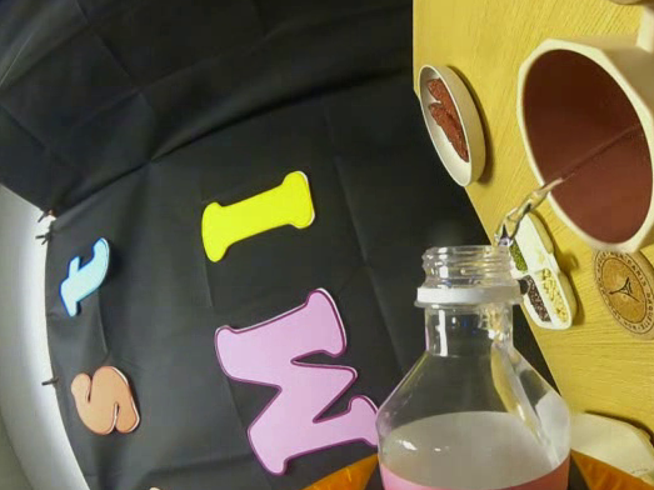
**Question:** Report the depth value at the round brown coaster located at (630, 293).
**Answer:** 24.5 centimeters

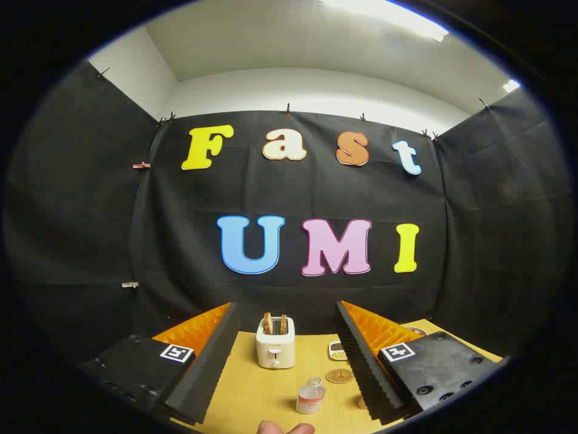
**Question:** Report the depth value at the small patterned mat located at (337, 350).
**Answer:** 55.6 centimeters

